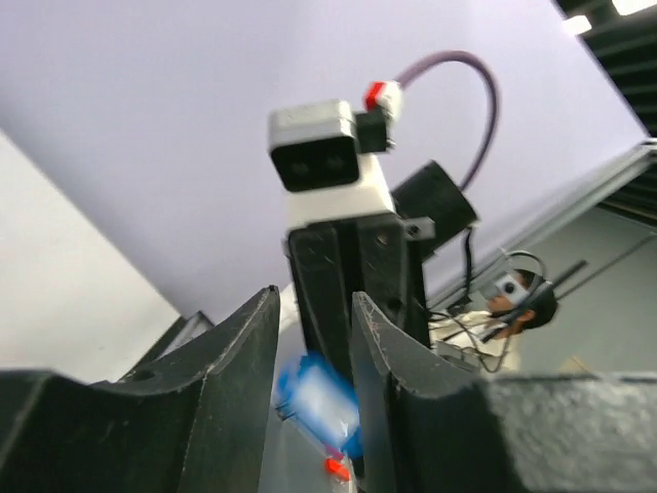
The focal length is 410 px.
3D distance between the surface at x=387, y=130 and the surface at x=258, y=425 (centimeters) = 14.3
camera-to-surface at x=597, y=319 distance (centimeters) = 310.4
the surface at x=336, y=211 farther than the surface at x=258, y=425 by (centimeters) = 10.0
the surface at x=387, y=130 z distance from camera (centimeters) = 19.5
